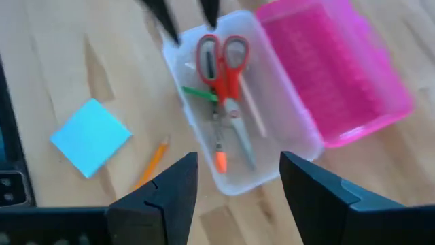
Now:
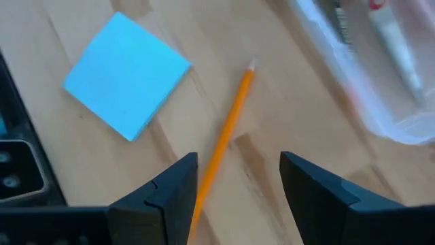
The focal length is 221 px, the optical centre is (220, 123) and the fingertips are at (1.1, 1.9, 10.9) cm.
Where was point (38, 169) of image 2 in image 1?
[24, 190]
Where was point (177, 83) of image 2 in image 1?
[122, 144]
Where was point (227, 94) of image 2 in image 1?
[149, 155]
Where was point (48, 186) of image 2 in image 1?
[29, 201]
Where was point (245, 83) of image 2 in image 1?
[159, 149]
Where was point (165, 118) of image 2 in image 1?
[111, 166]
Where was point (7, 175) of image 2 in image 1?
[6, 193]
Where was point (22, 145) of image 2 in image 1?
[18, 175]
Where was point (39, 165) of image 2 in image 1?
[26, 188]
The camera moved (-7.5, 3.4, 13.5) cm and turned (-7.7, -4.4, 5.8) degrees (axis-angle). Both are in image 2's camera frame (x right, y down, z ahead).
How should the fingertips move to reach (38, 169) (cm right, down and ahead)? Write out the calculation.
In image 1: (24, 190)
Lens distortion: small
With the camera's turn undone = (24, 190) rotated by (7.7, 4.4, -5.8) degrees = (64, 172)
Parallax in x = 64 - 38 = 26 px
Pixels from centre = 64 - 220 = -156 px
Depth = (focal length × move right - pixels from centre × move ahead) / parallax = (221 × (-7.5) - (-156) × 13.5) / 26 = (-1657.5 - (-2106)) / 26 = 448.5 / 26 = 17.2 cm
Right of the camera ≈ -14.4 cm
Down from the camera ≈ 3.7 cm
From the fingertips = (right, down, depth) - fingertips = (-14.4, 3.7, 17.2) - (1.1, 1.9, 10.9) = (-15.5, 1.8, 6.3) cm
Between the fingers? no
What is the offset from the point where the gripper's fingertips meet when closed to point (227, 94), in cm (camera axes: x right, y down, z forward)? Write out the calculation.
In image 1: (149, 155)
Lens distortion: small
With the camera's turn undone = (149, 155) rotated by (7.7, 4.4, -5.8) degrees = (170, 131)
Parallax in x = 170 - 227 = -57 px
Pixels from centre = 170 - 220 = -50 px
Depth = (focal length × move right - pixels from centre × move ahead) / parallax = (221 × (-7.5) - (-50) × 13.5) / (-57) = (-1657.5 - (-675)) / (-57) = -982.5 / (-57) = 17.2 cm
Right of the camera = (x - centre x) × depth / focal length = (227 - 220) × 17.2 / 221 = 0.5 cm
Down from the camera = (y - centre y) × depth / focal length = (94 - 123) × 17.2 / 221 = -2.3 cm
From the fingertips = (right, down, depth) - fingertips = (0.5, -2.3, 17.2) - (1.1, 1.9, 10.9) = (-0.6, -4.2, 6.3) cm
Between the fingers? no
